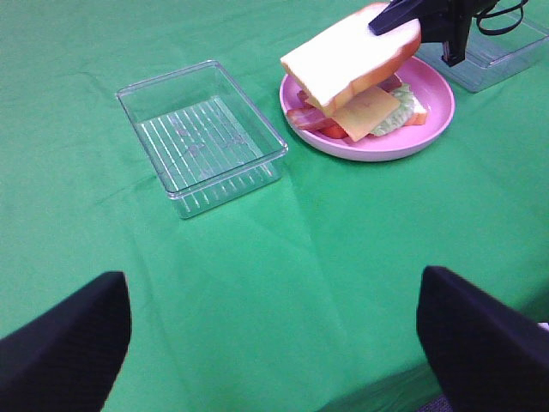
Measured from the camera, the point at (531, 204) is 18 inches away.
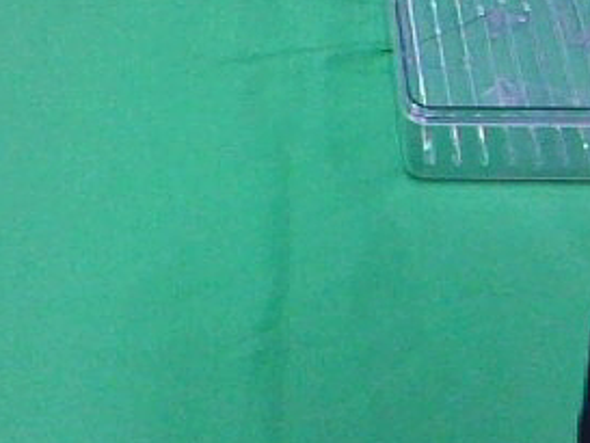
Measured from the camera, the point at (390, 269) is 17 inches away.
